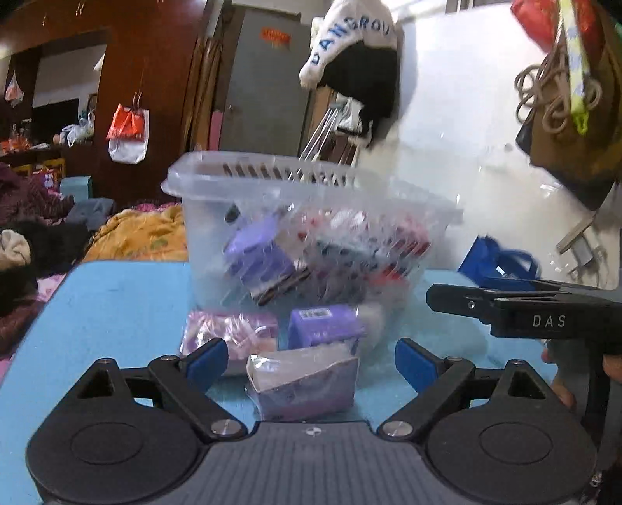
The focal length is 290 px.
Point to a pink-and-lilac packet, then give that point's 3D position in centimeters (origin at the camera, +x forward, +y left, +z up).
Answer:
(234,329), at (19.5, 5.3, -3.7)

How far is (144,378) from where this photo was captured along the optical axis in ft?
0.274

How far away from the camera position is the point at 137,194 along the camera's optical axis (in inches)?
79.41

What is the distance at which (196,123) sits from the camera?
7.063 feet

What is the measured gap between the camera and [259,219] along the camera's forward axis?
21.1cm

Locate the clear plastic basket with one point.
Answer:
(296, 237)

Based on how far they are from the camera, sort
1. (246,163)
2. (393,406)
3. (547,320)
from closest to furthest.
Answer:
(547,320) < (393,406) < (246,163)

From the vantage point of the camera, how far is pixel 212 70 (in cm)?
199.7

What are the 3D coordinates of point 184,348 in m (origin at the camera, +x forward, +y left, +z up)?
(0.176, 0.084, -0.048)

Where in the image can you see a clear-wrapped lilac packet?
(305, 386)

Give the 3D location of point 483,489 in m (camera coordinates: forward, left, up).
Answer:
(0.036, -0.033, -0.041)

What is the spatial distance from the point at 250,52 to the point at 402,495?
286.0 centimetres

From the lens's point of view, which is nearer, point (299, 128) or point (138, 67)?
point (138, 67)

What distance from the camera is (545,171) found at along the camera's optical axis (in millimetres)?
557

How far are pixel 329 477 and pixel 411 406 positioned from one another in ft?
0.111

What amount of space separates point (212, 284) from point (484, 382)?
21.3 cm

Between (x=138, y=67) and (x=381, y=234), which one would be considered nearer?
(x=381, y=234)

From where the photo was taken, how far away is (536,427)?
4.7 cm

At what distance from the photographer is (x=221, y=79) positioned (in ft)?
6.852

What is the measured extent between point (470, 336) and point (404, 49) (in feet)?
4.729

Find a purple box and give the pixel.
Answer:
(324,321)

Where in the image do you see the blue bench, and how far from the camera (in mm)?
[116, 302], 241 mm
